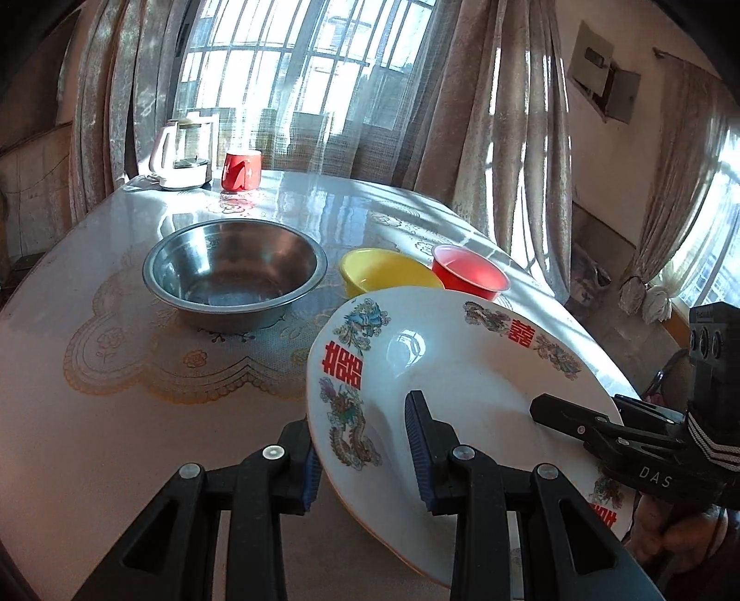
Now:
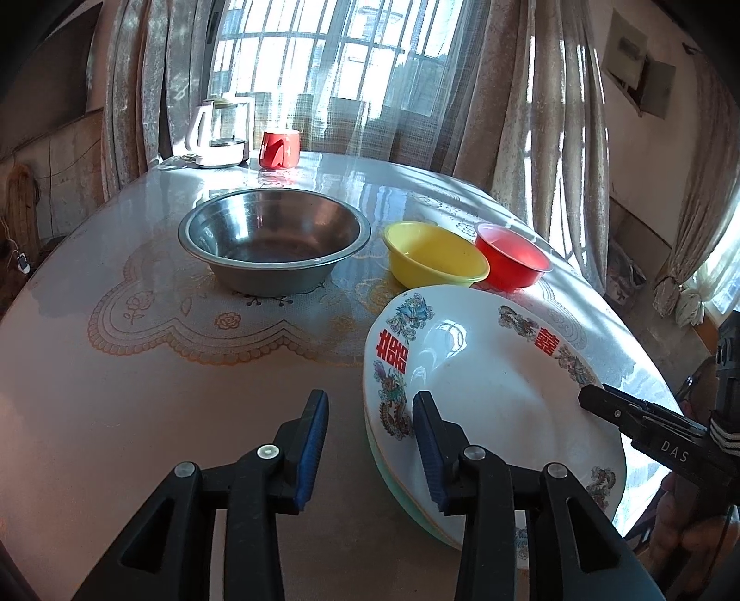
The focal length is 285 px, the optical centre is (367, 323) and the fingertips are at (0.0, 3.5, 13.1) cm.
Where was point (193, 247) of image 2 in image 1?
[157, 288]
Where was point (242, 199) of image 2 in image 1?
[202, 231]
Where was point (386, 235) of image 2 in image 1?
[343, 265]
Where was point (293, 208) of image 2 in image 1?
[253, 239]
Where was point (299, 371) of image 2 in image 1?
[264, 407]
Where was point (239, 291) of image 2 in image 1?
[204, 329]
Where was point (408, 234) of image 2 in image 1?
[364, 262]
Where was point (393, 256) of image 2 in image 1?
[349, 287]
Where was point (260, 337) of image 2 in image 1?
[226, 375]
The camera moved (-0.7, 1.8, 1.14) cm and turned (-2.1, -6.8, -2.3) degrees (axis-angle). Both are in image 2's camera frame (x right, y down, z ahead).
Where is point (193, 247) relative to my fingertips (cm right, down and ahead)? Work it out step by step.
In image 1: (157, 288)
Lens distortion: too large to triangulate
Depth ~ 17.8 cm
Right of the camera ~ -13.0 cm
Down from the camera ~ -5.7 cm
Offset = (right, down, depth) - fingertips = (-13.0, -5.7, 17.8) - (0.0, 3.5, 13.1) = (-13.0, -9.2, 4.7) cm
Between the fingers? no
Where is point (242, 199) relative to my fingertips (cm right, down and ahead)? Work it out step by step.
In image 1: (202, 231)
Lens distortion: too large to triangulate
Depth ~ 26.1 cm
Right of the camera ~ -13.4 cm
Down from the camera ~ -13.3 cm
Offset = (right, down, depth) - fingertips = (-13.4, -13.3, 26.1) - (0.0, 3.5, 13.1) = (-13.4, -16.8, 13.0) cm
Between the fingers? no
